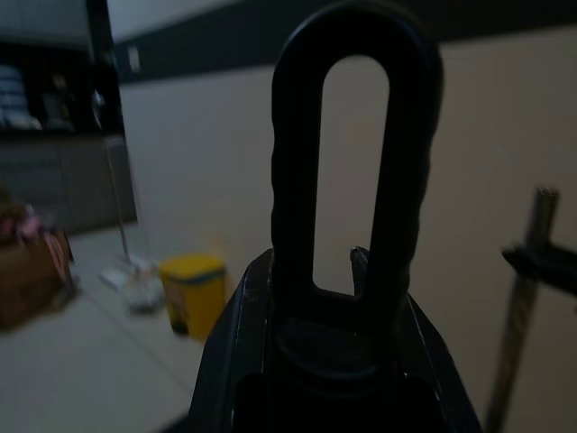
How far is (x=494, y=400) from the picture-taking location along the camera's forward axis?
0.372m

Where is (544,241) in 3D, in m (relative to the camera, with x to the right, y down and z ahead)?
(0.237, 0.021, 0.333)

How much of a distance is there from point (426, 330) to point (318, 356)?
0.022 m

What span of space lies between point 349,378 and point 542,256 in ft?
1.126

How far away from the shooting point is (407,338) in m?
0.071

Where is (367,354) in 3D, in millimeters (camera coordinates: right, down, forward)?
(15, 27, 71)

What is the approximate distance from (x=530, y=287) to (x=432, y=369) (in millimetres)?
342

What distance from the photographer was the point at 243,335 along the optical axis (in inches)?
2.73

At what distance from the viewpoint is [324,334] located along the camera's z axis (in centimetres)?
7.6

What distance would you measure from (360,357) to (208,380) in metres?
0.029

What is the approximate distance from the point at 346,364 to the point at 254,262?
0.107ft

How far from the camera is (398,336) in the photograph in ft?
0.235

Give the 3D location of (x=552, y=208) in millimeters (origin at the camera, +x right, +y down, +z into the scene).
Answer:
(237, -9, 323)

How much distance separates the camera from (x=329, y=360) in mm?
71

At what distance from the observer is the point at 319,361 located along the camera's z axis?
7.1 centimetres

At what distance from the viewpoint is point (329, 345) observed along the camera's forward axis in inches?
2.89

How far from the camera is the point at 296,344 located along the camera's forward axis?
0.240ft
